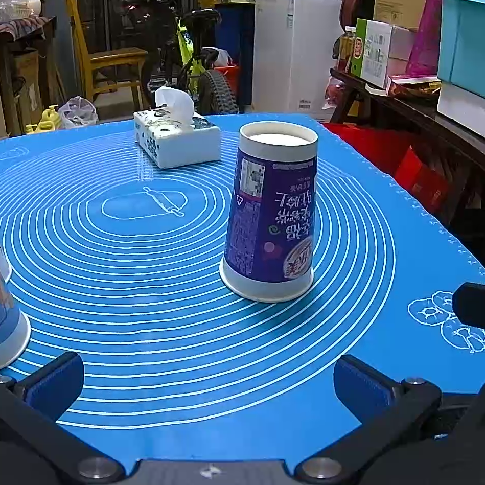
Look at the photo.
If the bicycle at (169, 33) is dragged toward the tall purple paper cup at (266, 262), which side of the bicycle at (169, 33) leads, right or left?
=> Right
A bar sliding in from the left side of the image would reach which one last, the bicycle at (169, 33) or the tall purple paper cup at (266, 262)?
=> The tall purple paper cup
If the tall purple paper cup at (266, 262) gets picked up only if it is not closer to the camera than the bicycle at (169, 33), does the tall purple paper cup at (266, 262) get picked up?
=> No
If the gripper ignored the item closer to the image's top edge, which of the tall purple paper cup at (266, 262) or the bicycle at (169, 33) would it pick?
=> The tall purple paper cup
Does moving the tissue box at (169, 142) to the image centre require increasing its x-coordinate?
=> Yes
